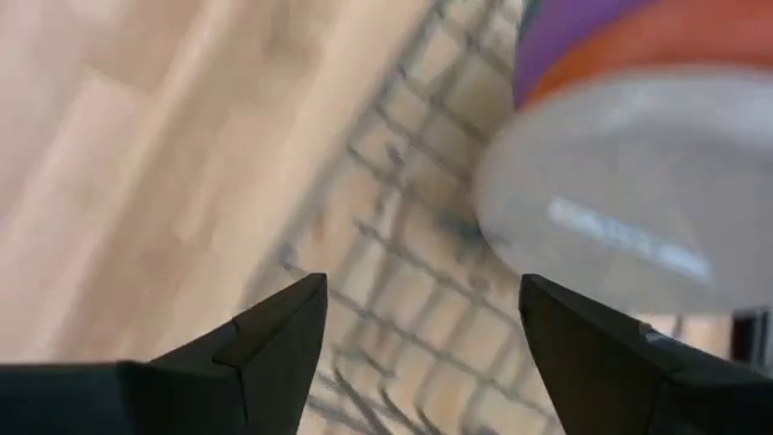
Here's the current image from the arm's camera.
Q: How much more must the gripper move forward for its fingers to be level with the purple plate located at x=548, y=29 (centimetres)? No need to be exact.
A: Approximately 14 cm.
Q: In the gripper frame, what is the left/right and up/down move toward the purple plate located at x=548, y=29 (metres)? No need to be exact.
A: It's 0.08 m right and 0.08 m up.
